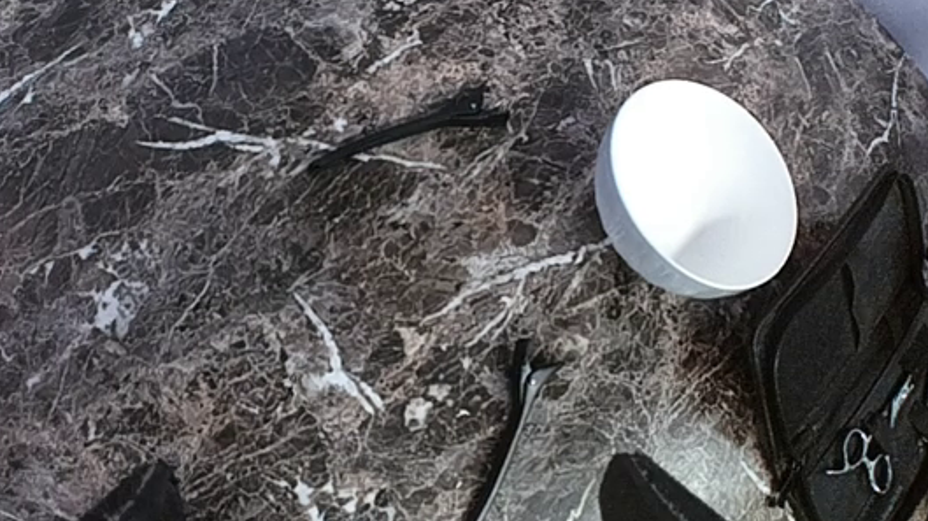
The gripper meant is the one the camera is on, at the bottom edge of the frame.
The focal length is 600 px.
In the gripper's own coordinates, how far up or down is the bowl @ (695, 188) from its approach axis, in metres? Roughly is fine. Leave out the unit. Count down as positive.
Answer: 0.05
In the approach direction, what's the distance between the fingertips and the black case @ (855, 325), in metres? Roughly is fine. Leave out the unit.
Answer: 0.17
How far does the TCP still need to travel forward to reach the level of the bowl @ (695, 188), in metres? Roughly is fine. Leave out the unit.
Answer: 0.23
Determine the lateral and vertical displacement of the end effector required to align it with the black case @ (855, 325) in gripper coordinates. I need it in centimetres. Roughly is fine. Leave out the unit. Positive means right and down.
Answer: 30, 12
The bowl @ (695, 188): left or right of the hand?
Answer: right
